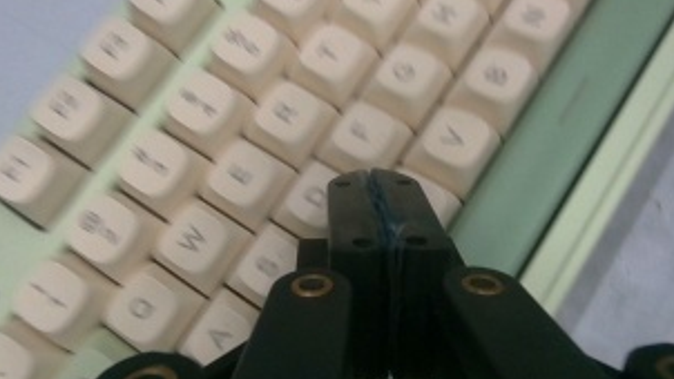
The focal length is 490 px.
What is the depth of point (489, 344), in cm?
6.5
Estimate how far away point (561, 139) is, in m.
0.11
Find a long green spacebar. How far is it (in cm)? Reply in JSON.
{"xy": [498, 226], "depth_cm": 10.6}
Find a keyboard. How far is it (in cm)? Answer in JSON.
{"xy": [251, 85], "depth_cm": 12.0}
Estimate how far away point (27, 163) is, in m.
0.12
